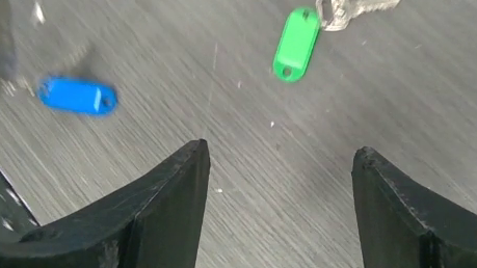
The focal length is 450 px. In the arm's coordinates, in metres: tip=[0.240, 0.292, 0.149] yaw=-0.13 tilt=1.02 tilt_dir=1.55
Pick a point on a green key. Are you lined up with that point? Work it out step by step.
Green key: pixel (297, 41)
Going straight down, the gripper lands at: (321, 158)
Error right in the image ≈ -0.014 m
Error up in the image ≈ 0.075 m
Image right, in the arm's axes = (cos(yaw), sin(yaw)) = (cos(-0.13), sin(-0.13)) = (0.992, -0.130)
Image up, in the arm's axes = (-sin(yaw), cos(yaw)) = (0.130, 0.992)
Move = error right × image right + error up × image up = -0.014 × (0.992, -0.130) + 0.075 × (0.130, 0.992) = (-0.004, 0.076) m
Target = tip + move = (0.240, 0.292) + (-0.004, 0.076) = (0.236, 0.368) m
Length of the move = √((-0.004)² + 0.076²) = 0.076 m
Lined up (within 0.02 m)? 0.076 ≥ 0.02, so no
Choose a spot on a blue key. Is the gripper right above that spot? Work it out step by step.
Blue key: pixel (77, 96)
Going straight down, the gripper lands at: (321, 158)
Error right in the image ≈ -0.163 m
Error up in the image ≈ 0.042 m
Image right, in the arm's axes = (cos(yaw), sin(yaw)) = (cos(-0.13), sin(-0.13)) = (0.992, -0.130)
Image up, in the arm's axes = (-sin(yaw), cos(yaw)) = (0.130, 0.992)
Move = error right × image right + error up × image up = -0.163 × (0.992, -0.130) + 0.042 × (0.130, 0.992) = (-0.156, 0.063) m
Target = tip + move = (0.240, 0.292) + (-0.156, 0.063) = (0.084, 0.355) m
Length of the move = √((-0.156)² + 0.063²) = 0.168 m
Lined up (within 0.02 m)? 0.168 ≥ 0.02, so no
